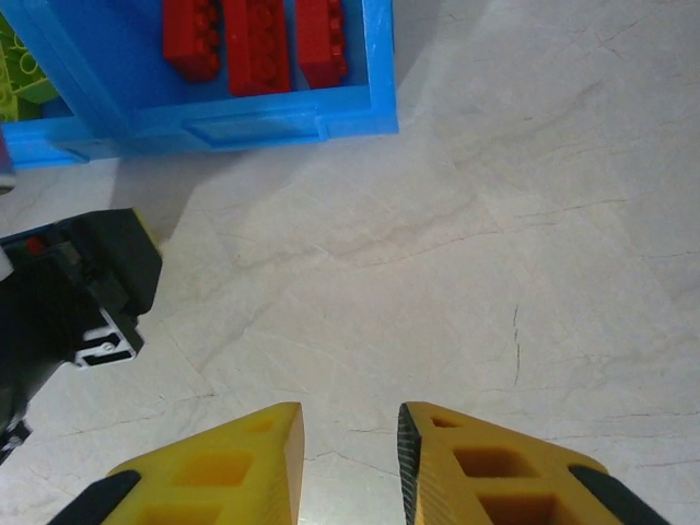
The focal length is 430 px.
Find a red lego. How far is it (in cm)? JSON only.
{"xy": [319, 16], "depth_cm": 24.1}
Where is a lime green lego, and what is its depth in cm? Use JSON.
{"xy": [30, 82], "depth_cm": 26.9}
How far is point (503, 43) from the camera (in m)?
0.256
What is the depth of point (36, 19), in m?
0.183
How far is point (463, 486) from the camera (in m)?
0.059
